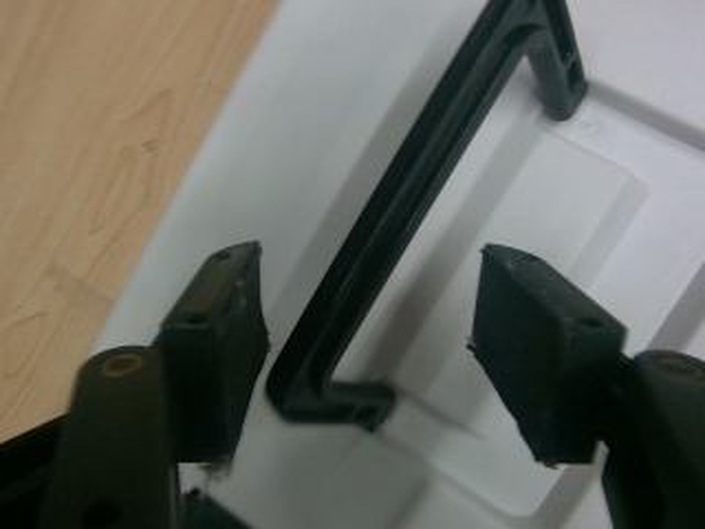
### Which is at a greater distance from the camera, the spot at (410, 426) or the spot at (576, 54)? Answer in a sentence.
It would be the spot at (410, 426).

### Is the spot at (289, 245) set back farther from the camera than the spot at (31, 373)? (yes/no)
no

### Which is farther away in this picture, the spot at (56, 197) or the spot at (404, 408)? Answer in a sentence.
It's the spot at (56, 197).

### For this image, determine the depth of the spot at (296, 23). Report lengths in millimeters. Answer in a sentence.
It's about 140 mm away.

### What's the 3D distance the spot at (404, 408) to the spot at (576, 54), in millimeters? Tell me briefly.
About 100 mm.

